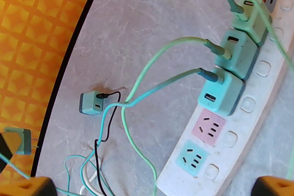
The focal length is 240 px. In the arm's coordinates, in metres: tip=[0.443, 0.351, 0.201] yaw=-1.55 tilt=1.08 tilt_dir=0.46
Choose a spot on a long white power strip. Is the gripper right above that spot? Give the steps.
Long white power strip: pixel (276, 73)
Where the gripper would land: (257, 170)
Offset right in the image ≈ 0.042 m
Offset up in the image ≈ 0.097 m
Image right, in the arm's axes = (cos(yaw), sin(yaw)) = (cos(-1.55), sin(-1.55)) = (0.021, -1.000)
Image up, in the arm's axes = (-sin(yaw), cos(yaw)) = (1.000, 0.021)
Move = offset right × image right + offset up × image up = 0.042 × (0.021, -1.000) + 0.097 × (1.000, 0.021) = (0.098, -0.040) m
Goal = tip + move = (0.443, 0.351) + (0.098, -0.040) = (0.541, 0.311) m
Distance to move = √(0.098² + (-0.040)²) = 0.106 m
Lined up (within 0.02 m)? 0.106 ≥ 0.02, so no
